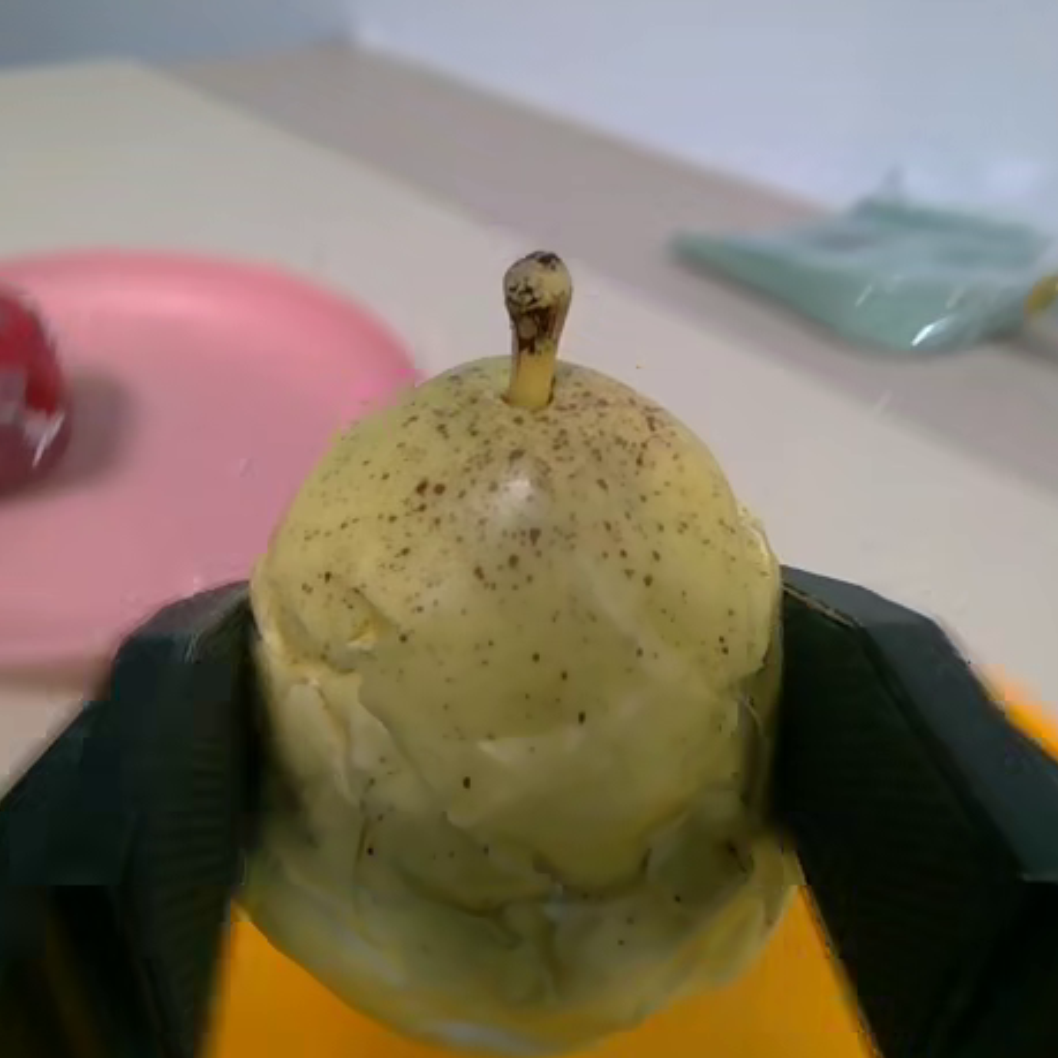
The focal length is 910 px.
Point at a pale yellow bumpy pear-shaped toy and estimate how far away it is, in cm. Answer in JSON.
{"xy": [515, 588], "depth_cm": 7.2}
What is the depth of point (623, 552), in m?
0.073
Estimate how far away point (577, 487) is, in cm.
7.4
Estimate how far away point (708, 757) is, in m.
0.076
